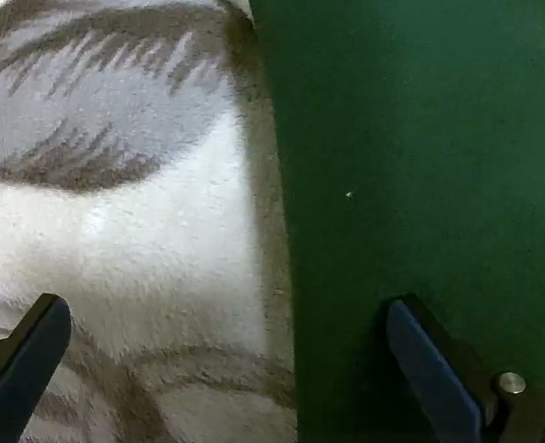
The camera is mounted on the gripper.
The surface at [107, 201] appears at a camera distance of 171 millimeters.
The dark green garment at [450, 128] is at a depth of 131 millimeters.
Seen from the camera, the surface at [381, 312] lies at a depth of 126 millimeters.
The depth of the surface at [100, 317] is 165 millimeters.
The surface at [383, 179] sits 131 millimeters from the camera.
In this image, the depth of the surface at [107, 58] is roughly 176 millimeters.
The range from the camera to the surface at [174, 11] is 188 millimeters.
